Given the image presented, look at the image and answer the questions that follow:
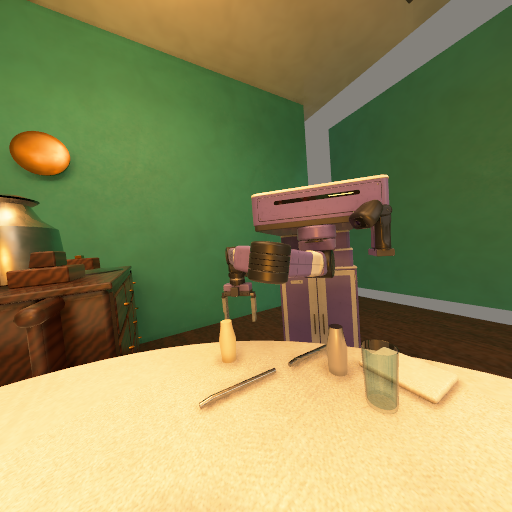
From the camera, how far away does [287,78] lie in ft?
10.55

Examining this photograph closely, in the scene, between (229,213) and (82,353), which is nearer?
(82,353)

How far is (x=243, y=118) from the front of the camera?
10.603 feet

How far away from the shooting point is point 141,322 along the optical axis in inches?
99.67

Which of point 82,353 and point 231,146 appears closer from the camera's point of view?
point 82,353

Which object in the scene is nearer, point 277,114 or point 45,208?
point 45,208

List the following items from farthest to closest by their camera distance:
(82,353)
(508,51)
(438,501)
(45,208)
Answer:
(508,51) > (45,208) > (82,353) > (438,501)

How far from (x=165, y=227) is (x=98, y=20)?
2392 mm

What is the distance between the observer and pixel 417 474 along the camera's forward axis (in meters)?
0.31

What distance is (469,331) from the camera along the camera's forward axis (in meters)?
2.20

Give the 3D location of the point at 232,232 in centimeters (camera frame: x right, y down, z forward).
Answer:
(-37.6, -37.6, 314.6)

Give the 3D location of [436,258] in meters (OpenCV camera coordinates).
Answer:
(3.000, 0.042, 3.272)

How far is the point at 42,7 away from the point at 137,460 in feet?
13.12

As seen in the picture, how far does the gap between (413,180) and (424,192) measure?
289 millimetres

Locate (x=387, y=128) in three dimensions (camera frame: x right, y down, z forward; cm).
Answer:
(248.5, -240.9, 372.0)

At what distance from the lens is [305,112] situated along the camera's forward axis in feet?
13.43

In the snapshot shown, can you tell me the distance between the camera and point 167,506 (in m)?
0.29

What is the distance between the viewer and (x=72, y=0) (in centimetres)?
204.3

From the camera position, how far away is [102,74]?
2.32 m

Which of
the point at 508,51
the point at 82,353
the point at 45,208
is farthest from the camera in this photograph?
the point at 508,51

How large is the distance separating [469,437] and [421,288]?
404.7 cm

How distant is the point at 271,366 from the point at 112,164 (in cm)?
289.2

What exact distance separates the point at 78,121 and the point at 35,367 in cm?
272.7
